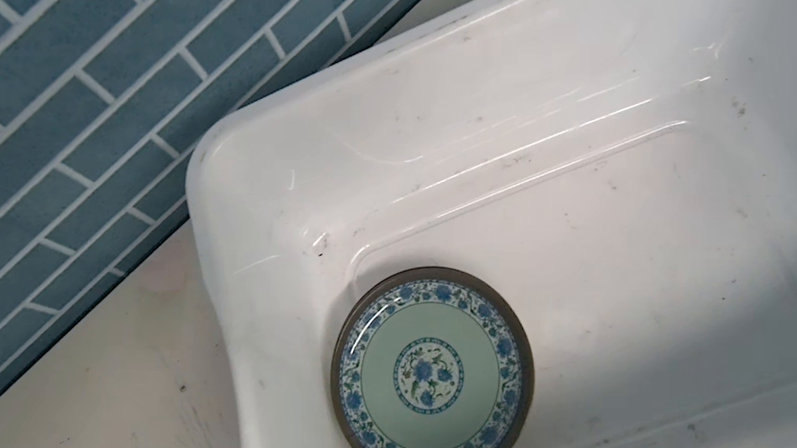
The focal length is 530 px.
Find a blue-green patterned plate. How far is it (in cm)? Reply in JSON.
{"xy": [429, 354], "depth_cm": 40.8}
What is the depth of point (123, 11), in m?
0.354
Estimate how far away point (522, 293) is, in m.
0.417
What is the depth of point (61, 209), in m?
0.433
